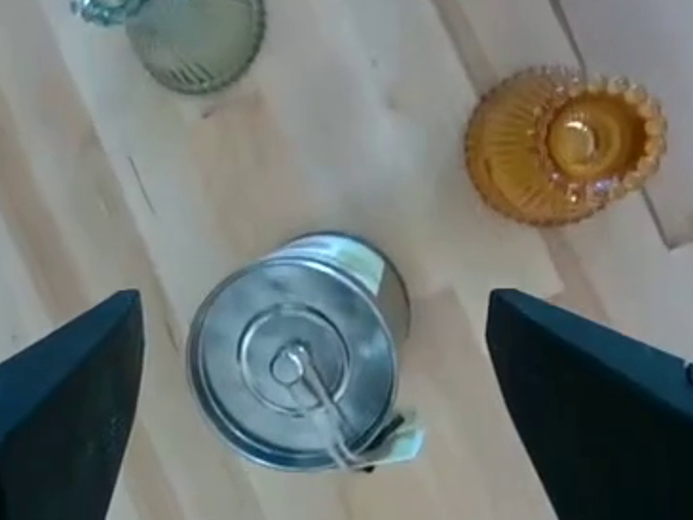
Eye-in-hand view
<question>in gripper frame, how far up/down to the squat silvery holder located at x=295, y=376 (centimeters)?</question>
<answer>6.6 down</answer>
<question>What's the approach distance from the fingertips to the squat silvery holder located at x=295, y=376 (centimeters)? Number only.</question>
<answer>7.9</answer>
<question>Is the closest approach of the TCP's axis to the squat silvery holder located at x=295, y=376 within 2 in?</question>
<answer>no</answer>
